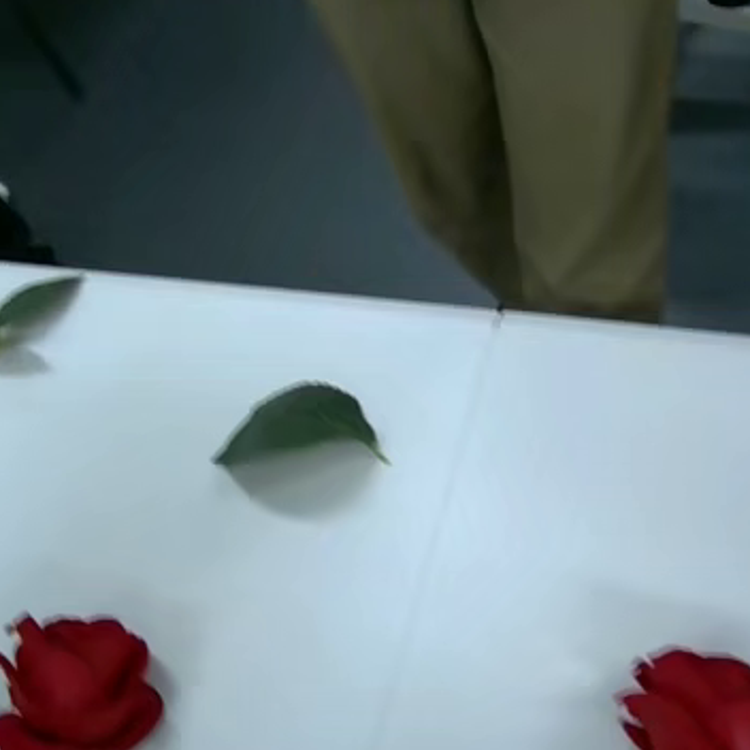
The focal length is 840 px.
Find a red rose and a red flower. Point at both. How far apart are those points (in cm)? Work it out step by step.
Red rose: at (706, 734), depth ≈ 34.3 cm
Red flower: at (67, 691), depth ≈ 42.1 cm
Difference in the image plane ≈ 29.5 cm
Depth difference = 42.1 - 34.3 = 7.8 cm
Straight-line distance = √(difference in the image plane² + depth difference²) = √(29.5² + 7.8²) = 30.5 cm
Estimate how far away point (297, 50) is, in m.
1.944
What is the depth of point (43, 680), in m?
0.421
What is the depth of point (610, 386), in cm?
50.0
